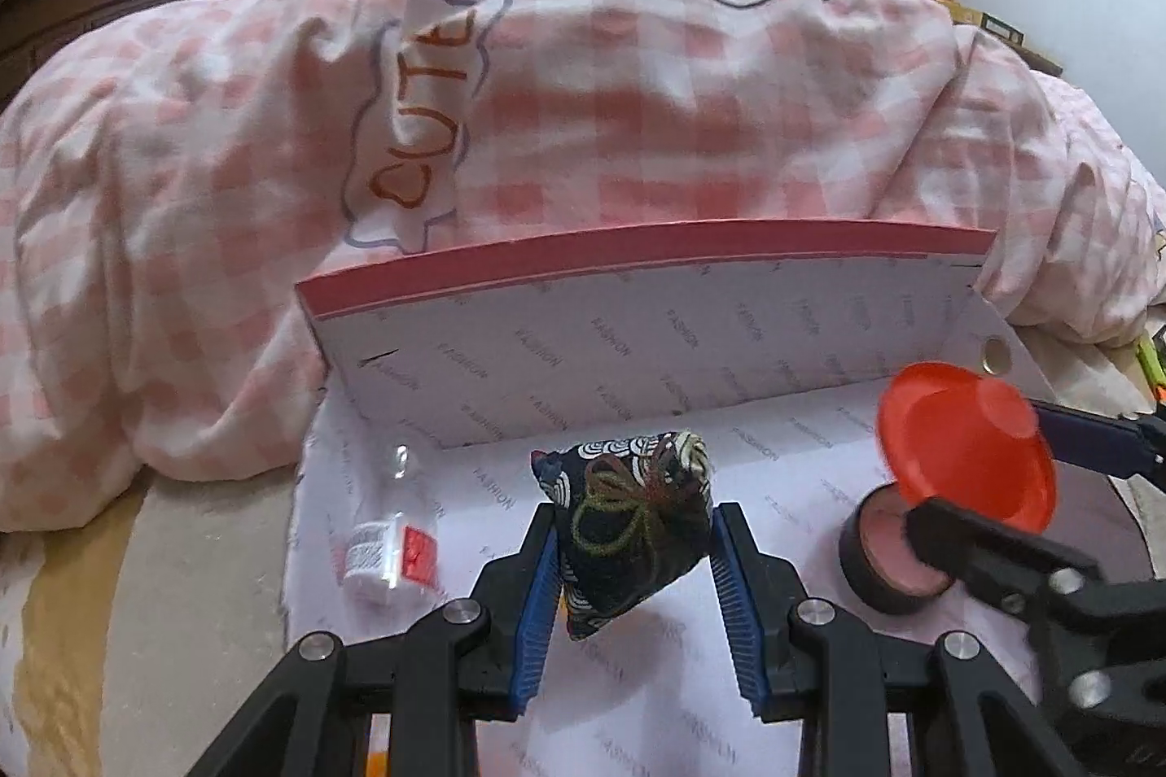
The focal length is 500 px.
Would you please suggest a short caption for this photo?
Gripper holding a small patterned pouch
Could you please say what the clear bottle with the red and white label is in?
The clear bottle is in the open cardboard box.
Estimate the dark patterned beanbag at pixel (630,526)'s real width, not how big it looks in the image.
3.4 centimeters
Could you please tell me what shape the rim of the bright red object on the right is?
Its rim is round.
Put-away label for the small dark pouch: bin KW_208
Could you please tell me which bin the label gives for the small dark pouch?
The label gives bin KW_208.
